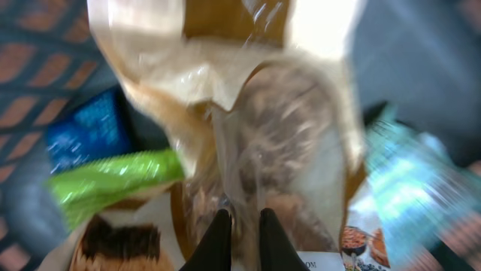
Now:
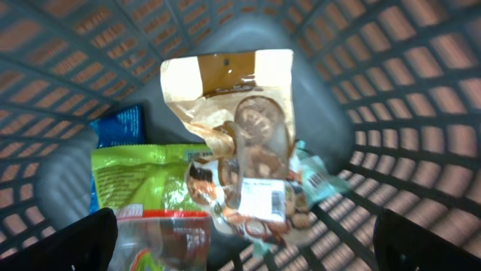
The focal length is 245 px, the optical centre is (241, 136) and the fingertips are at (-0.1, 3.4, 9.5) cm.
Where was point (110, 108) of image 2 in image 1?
[70, 103]
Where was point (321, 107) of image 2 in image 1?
[430, 47]
